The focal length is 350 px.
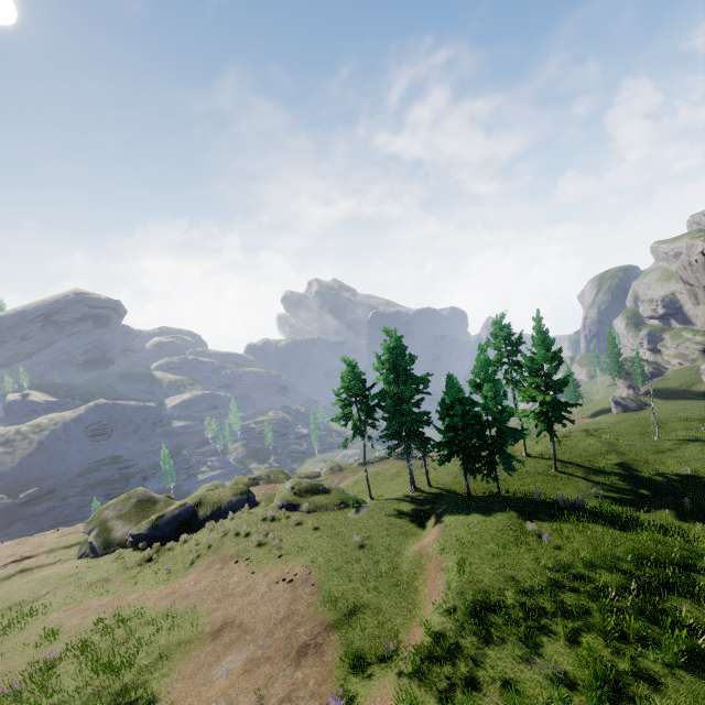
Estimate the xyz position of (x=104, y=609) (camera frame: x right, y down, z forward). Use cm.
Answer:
(-1671, 1731, 2372)

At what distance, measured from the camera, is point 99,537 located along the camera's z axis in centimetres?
3584

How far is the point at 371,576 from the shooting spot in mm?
19656

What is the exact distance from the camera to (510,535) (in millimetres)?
18406

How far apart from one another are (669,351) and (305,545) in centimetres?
9261

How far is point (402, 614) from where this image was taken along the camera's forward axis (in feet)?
55.1

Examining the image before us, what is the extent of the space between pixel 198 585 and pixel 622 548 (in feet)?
80.1

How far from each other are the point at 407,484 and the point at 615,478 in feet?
53.9

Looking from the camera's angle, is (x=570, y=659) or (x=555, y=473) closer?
(x=570, y=659)

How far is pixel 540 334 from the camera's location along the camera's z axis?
27797mm

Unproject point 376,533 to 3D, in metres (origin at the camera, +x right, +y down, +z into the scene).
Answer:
(1.59, 12.20, 23.73)

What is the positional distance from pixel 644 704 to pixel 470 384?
17.1 metres

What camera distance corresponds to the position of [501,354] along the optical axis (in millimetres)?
32688

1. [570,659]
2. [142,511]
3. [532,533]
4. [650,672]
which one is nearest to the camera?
[650,672]

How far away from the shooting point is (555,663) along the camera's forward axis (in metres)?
11.5

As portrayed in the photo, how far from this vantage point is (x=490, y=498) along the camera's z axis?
76.7 ft

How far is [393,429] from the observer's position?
27.0 m

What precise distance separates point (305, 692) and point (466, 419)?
1637 centimetres

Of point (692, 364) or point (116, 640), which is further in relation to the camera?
point (692, 364)

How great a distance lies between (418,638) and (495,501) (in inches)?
408

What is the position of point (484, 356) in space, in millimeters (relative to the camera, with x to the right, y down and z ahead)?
(9103, 267, 24375)

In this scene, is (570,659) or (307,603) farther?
(307,603)

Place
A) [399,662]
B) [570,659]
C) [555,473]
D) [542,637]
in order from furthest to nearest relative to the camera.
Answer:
[555,473], [399,662], [542,637], [570,659]
